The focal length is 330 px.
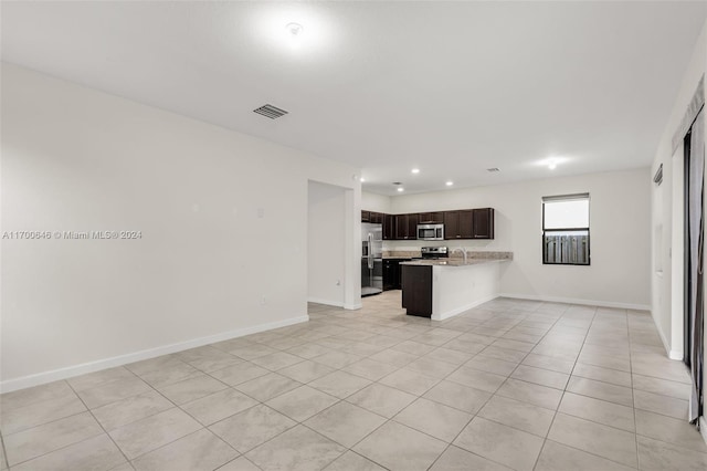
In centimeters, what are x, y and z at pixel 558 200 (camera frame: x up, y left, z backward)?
(81, -478, -775)

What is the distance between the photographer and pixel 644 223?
6684 mm

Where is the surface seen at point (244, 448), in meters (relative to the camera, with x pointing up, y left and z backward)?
(-1.37, 0.70, -2.14)

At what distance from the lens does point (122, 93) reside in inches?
141

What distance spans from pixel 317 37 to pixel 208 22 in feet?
2.61

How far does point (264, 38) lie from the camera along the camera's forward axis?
258 cm

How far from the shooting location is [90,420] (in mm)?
2492

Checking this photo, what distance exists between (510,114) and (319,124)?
2413mm

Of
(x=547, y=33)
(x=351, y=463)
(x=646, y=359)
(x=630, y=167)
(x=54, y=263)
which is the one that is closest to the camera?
(x=351, y=463)

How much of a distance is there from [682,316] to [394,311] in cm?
404

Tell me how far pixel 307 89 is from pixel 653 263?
270 inches

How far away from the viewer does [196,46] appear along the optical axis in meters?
2.73

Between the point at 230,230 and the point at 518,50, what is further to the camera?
the point at 230,230

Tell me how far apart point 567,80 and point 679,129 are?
1.27 meters

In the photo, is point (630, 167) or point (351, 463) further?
point (630, 167)

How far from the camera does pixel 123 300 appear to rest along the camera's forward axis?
3.64 m

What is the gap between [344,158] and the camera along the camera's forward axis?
6172mm

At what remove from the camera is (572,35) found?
256 cm

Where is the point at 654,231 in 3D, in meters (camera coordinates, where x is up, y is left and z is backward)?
(0.07, -5.39, -5.94)

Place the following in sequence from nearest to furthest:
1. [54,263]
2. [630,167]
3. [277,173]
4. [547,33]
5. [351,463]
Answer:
[351,463] < [547,33] < [54,263] < [277,173] < [630,167]

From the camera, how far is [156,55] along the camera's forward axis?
9.43ft

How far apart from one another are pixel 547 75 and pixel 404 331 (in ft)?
12.0

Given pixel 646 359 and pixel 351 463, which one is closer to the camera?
pixel 351 463
